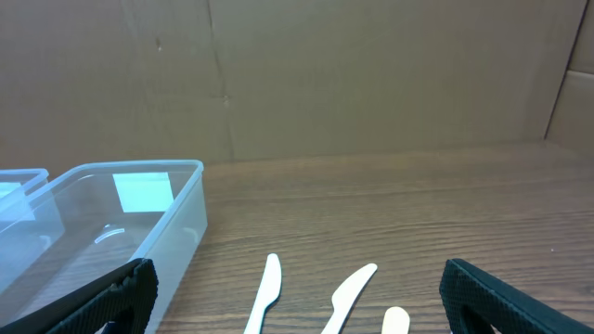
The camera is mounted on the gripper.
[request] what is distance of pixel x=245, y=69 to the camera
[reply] About 55.6 centimetres.
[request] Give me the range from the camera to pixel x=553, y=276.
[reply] About 31.3 centimetres.
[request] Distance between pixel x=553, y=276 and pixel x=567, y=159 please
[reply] About 35.3 centimetres.
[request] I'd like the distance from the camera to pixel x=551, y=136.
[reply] About 62.0 centimetres.
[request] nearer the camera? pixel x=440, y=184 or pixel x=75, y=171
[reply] Pixel x=75, y=171.
